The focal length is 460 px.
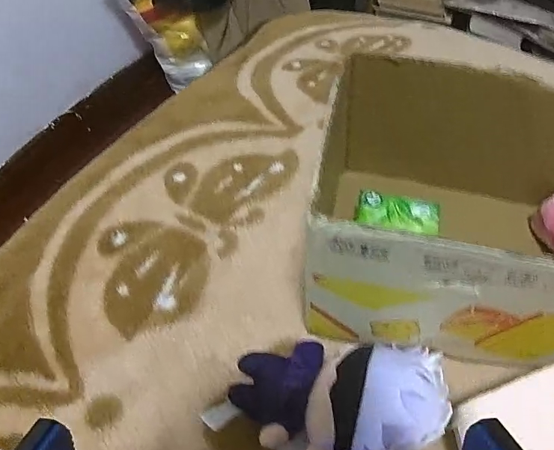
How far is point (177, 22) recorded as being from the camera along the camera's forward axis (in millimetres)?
1099

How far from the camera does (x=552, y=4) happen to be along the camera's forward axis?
0.95 metres

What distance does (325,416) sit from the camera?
20.0cm

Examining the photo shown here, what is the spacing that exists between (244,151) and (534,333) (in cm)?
27.8

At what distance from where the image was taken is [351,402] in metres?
0.20

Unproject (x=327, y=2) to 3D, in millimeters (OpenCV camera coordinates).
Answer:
(137, -610, 1152)

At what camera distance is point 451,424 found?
226mm

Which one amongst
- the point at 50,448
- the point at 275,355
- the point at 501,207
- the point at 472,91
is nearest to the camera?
the point at 50,448

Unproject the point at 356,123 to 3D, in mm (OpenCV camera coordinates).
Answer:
(55, -72, 315)

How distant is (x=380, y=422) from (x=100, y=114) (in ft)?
4.06

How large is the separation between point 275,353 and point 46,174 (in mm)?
1074

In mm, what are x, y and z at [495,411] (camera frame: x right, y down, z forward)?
(106, 86, 191)

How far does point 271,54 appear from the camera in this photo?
1.789 ft

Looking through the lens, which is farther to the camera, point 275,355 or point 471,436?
point 275,355

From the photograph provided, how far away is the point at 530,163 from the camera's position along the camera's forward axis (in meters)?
0.30

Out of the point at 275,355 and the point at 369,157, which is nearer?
the point at 275,355

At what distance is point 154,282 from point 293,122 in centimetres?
20.7

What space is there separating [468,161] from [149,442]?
0.921ft

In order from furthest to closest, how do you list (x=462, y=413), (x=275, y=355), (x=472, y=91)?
1. (x=472, y=91)
2. (x=275, y=355)
3. (x=462, y=413)

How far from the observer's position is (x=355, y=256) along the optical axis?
19.6cm

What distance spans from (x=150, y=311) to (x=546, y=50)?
119.3 centimetres

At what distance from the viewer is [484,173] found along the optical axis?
0.32m

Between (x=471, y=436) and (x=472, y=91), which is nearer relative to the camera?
(x=471, y=436)
